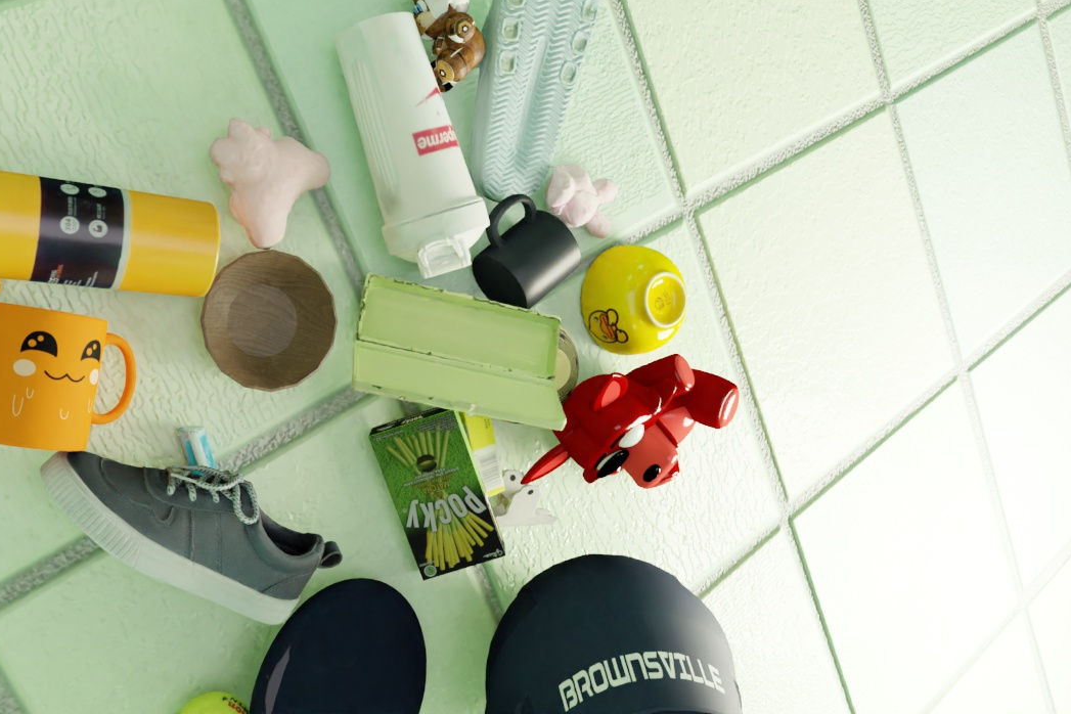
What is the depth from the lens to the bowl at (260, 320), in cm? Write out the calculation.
Opposite edges: (269, 249), (268, 391)
Physical size across the line of sight ~ 11.9 cm
Size in pixels = sqrt((269 - 268)**2 + (391 - 249)**2) = 142 px
Focal length ~ 940 px
Distance from the camera = focal length * physical size / size in pixels = 940 * 11.9 / 142 = 78.8 cm
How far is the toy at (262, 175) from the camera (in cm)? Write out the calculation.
Opposite edges: (231, 119), (321, 187)
Physical size across the line of sight ~ 9.2 cm
Size in pixels = sqrt((321 - 231)**2 + (187 - 119)**2) = 113 px
Distance from the camera = focal length * physical size / size in pixels = 940 * 9.2 / 113 = 76.5 cm
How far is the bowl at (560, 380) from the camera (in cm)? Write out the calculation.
Opposite edges: (566, 329), (516, 423)
Physical size across the line of sight ~ 10.3 cm
Size in pixels = sqrt((566 - 516)**2 + (423 - 329)**2) = 106 px
Distance from the camera = focal length * physical size / size in pixels = 940 * 10.3 / 106 = 91.3 cm
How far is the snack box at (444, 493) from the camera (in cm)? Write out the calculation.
Opposite edges: (411, 416), (462, 568)
Physical size across the line of sight ~ 14.6 cm
Size in pixels = sqrt((462 - 411)**2 + (568 - 416)**2) = 160 px
Distance from the camera = focal length * physical size / size in pixels = 940 * 14.6 / 160 = 85.8 cm
